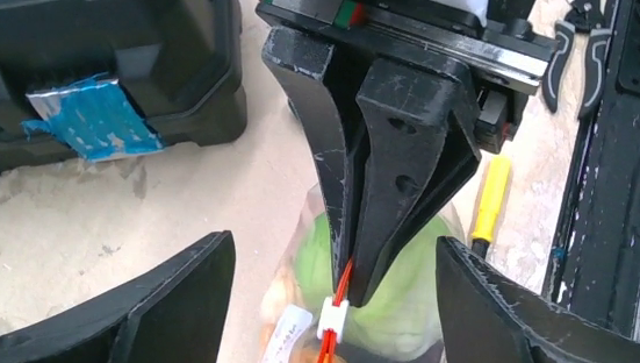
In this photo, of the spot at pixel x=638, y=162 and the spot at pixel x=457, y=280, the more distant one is the spot at pixel x=638, y=162.
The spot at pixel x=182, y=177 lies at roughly 19 in from the camera.
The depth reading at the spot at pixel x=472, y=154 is 7 in.
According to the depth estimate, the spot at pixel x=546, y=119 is 18 in from the camera.
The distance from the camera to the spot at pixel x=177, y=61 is 14 in.
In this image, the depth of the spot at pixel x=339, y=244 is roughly 8 in.
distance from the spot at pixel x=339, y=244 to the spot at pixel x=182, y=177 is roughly 13 in
